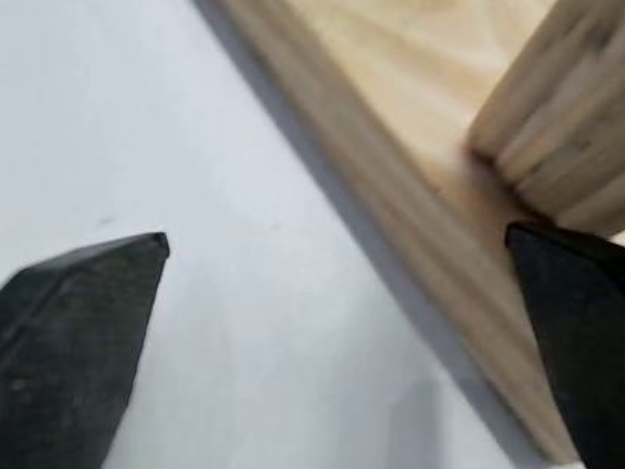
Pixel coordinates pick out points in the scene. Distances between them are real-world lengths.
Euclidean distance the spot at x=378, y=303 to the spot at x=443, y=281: 2cm
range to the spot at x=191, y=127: 13cm
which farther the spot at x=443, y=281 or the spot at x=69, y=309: The spot at x=443, y=281
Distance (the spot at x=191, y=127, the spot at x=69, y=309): 8cm
